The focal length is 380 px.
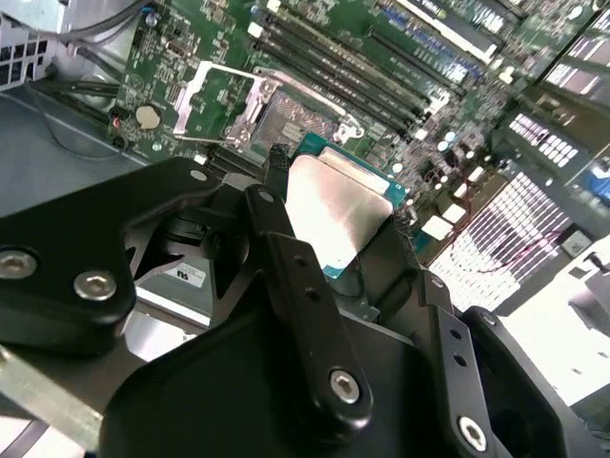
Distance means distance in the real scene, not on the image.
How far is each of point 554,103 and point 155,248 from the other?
0.274m

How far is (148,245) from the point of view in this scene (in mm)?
98

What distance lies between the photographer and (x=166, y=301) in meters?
0.231

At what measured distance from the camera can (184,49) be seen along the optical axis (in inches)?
11.51

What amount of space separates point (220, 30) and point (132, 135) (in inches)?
4.82

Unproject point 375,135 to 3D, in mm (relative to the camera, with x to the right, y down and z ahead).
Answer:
(61, -77, 321)

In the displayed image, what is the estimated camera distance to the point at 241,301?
92 mm

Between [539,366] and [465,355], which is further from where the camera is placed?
[539,366]

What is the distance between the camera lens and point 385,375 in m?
0.077

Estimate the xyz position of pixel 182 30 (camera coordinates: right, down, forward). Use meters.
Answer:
(-0.092, -0.150, 0.286)

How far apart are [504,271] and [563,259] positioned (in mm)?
194

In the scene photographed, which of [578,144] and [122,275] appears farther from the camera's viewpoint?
[578,144]

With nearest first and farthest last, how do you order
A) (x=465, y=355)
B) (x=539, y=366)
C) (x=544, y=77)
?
(x=465, y=355)
(x=544, y=77)
(x=539, y=366)

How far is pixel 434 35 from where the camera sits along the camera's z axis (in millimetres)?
231

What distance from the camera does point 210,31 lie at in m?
0.285

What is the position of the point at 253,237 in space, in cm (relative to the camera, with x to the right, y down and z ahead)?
(-1.3, 0.2, 9.4)

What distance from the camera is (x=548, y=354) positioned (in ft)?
1.577

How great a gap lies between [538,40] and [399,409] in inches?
12.23

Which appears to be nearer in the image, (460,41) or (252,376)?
(252,376)

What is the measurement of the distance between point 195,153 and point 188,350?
28.5 cm

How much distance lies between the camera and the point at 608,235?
0.189 m

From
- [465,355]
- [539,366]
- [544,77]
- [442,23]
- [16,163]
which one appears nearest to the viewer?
[465,355]

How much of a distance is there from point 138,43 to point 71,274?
0.288 m
